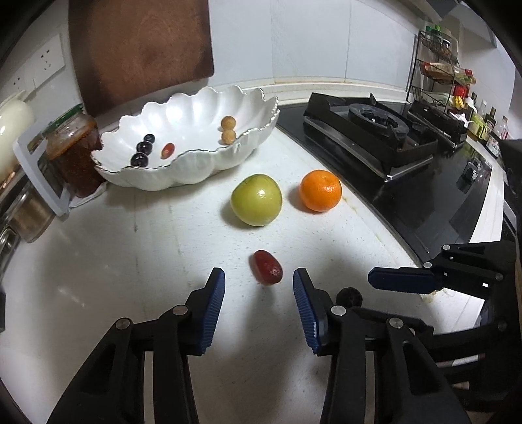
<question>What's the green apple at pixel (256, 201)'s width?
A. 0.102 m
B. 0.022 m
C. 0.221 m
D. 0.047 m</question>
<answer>D</answer>
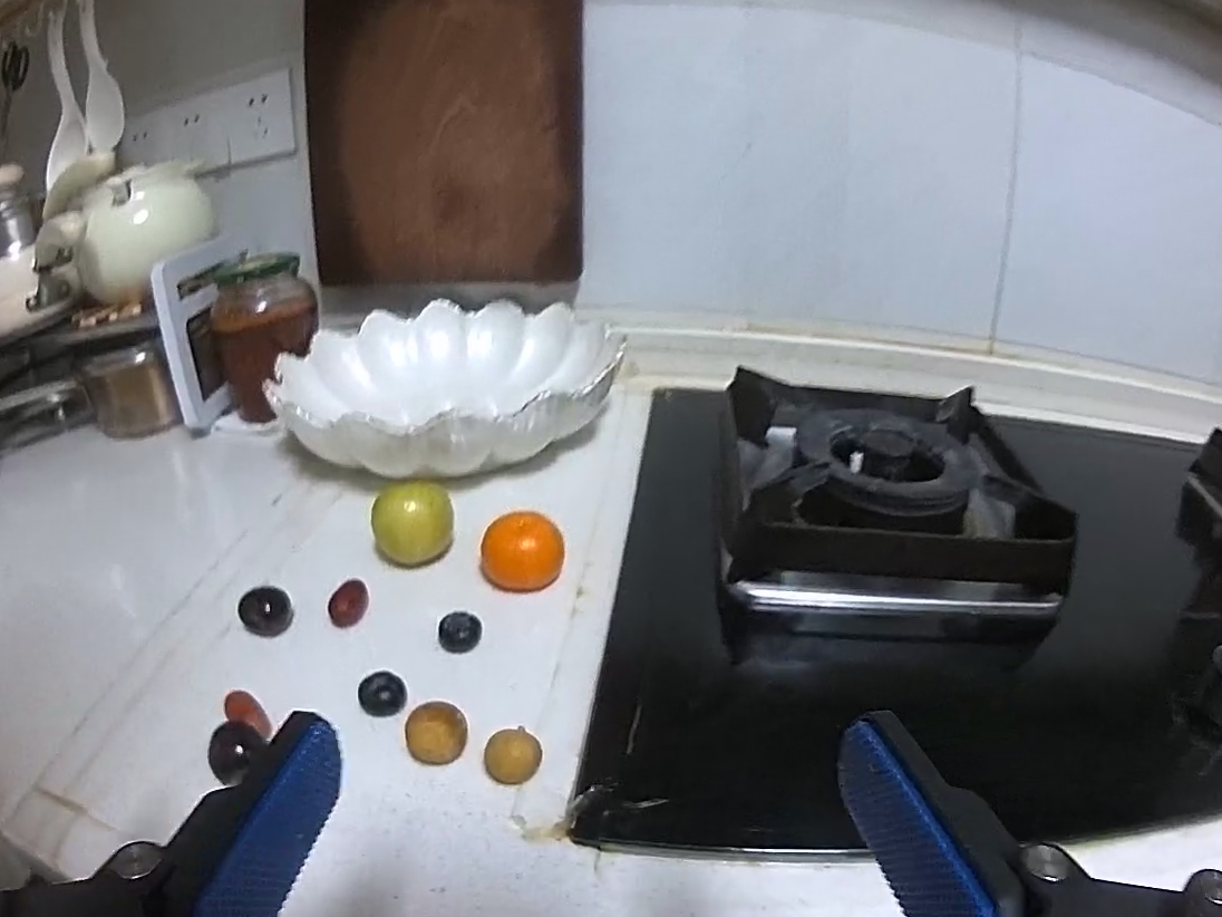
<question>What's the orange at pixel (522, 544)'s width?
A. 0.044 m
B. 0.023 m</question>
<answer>A</answer>
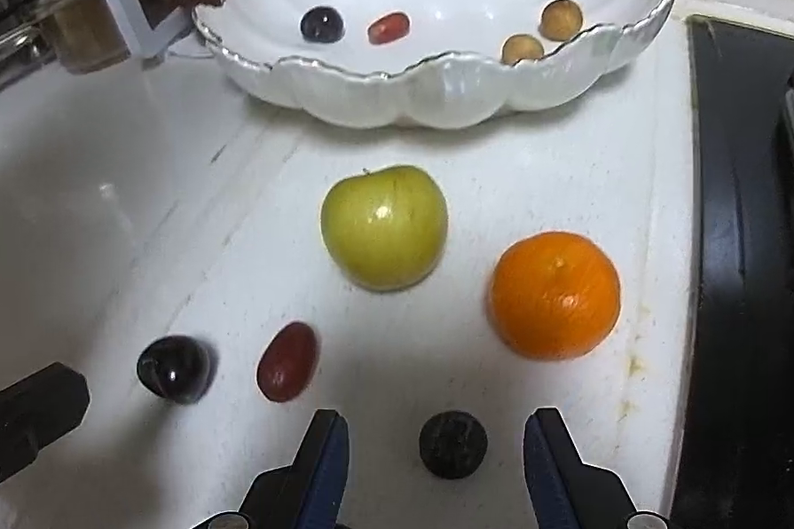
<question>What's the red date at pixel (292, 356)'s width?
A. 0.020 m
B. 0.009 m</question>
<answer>A</answer>
